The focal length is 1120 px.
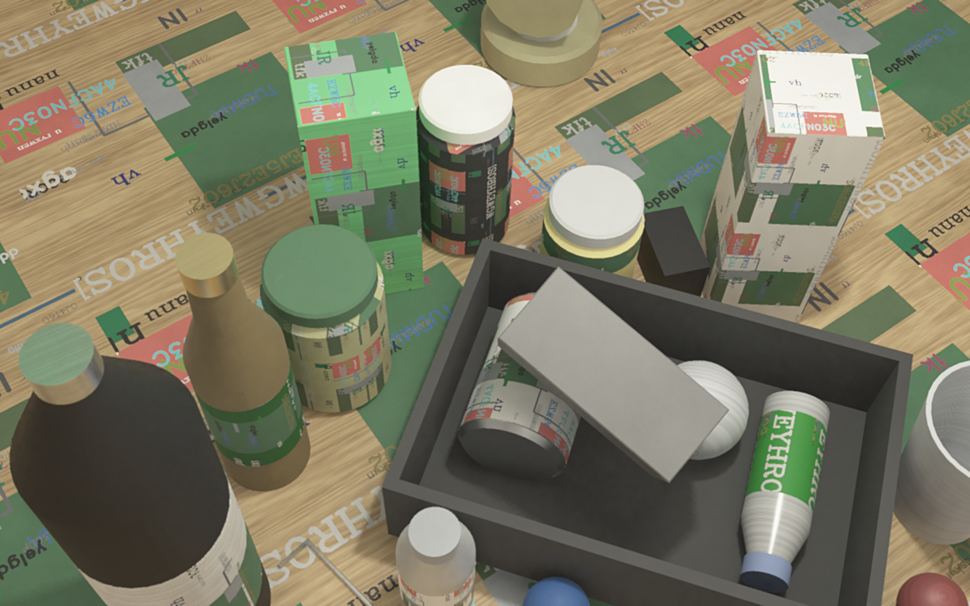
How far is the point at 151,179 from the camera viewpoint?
90.9cm

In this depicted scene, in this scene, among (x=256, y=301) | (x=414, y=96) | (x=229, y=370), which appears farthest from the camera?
(x=414, y=96)

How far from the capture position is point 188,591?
588mm

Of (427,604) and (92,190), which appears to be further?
(92,190)

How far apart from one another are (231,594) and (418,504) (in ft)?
0.404

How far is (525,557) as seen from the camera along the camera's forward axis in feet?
2.307

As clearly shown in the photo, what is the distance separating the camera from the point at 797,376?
791mm

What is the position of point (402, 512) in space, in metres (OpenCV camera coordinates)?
(-0.052, 0.132, 0.706)

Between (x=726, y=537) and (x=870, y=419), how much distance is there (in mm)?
136

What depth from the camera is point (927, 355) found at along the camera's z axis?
32.72 inches

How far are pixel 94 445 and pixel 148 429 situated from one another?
0.081 ft

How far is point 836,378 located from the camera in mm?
778

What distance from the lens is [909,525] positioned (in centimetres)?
74.7

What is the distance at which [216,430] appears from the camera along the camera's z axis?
69.8 centimetres

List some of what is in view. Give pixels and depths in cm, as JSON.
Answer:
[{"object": "jar", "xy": [329, 314], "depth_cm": 69.3}, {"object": "bottle", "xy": [240, 370], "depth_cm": 63.8}]

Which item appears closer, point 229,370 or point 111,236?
point 229,370

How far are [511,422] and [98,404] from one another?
29.7 centimetres

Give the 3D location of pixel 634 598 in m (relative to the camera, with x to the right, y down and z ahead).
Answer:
(0.094, 0.185, 0.701)
